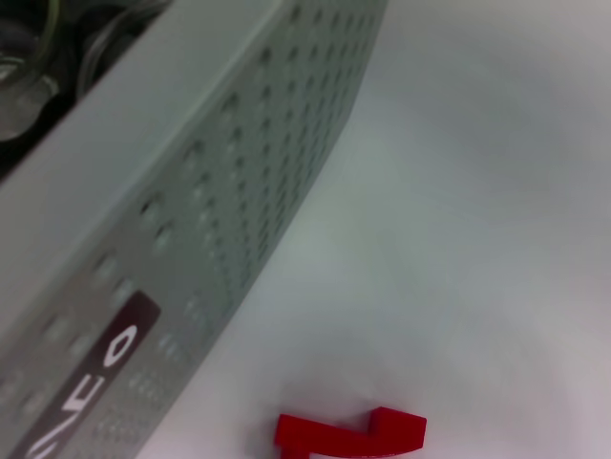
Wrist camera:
What is the direct line distance between the block at [348, 435] and the spot at pixel [251, 211]?
Approx. 3.5 inches
What is the direct line distance between the spot at pixel [305, 356] and the spot at pixel [73, 364]?
Approx. 4.9 inches
What is the direct line distance between the spot at pixel [17, 32] and the spot at pixel [19, 435]?
Approx. 7.3 inches
What is the direct line distance between the spot at pixel [135, 340] and the spot at pixel [609, 299]?
Approx. 7.2 inches
what depth is the block at [348, 435] at
Approx. 7.4 inches
For my depth test, please say which of the spot at pixel [251, 211] and the spot at pixel [609, 299] is the farther object.
The spot at pixel [609, 299]
Looking at this photo, what's the depth of the spot at pixel [17, 32]?
Approx. 8.8 inches
